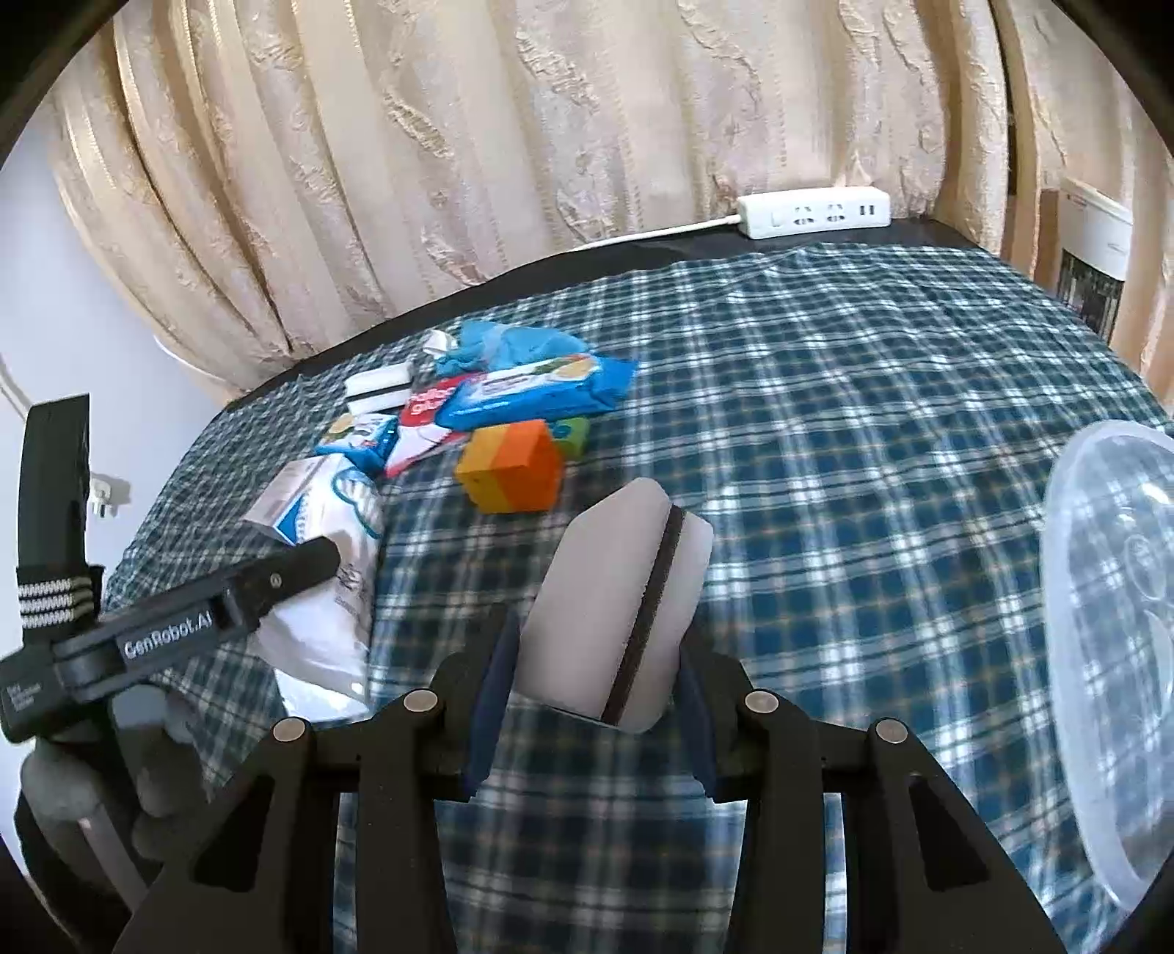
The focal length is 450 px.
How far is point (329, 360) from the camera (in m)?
0.51
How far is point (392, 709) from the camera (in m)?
0.07
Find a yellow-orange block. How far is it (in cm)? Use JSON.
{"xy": [511, 465], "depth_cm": 19.6}
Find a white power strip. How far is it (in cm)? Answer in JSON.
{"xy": [841, 207], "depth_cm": 35.5}
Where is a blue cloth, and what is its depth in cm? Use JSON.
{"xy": [491, 346], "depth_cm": 27.8}
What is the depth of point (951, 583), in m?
0.13
